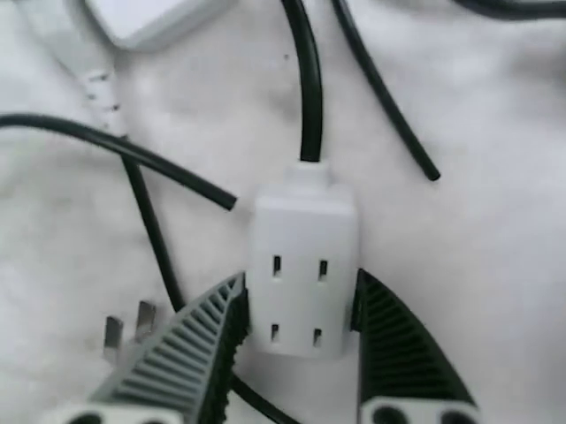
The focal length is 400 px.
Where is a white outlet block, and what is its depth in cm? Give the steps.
Position in the image: (305, 230)
Edges: (250, 254), (357, 263)
Span in the image = √((357 − 250)² + (263 − 254)²) = 107 px
Physical span ≈ 2.8 cm
Distance = focal length × physical span ÷ span in the image = 400 × 2.8 ÷ 107 = 10.5 cm
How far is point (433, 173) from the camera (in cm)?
10.3
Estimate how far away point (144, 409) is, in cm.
7.6
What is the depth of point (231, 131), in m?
0.098
